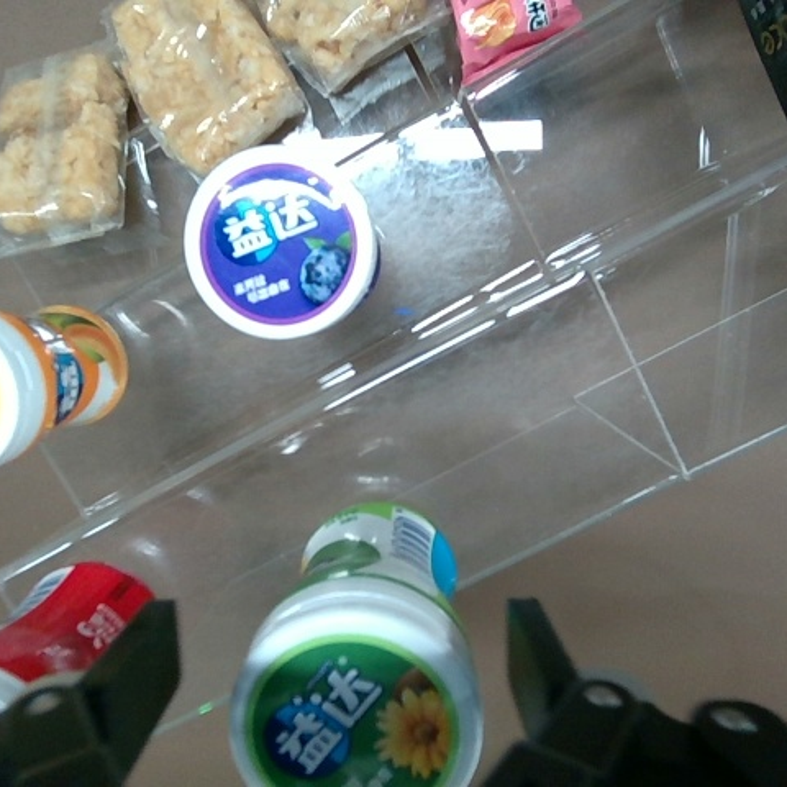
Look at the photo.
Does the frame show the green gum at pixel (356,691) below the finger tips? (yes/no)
Yes

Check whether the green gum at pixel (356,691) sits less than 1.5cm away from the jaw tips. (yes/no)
No

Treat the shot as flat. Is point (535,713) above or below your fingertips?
Below

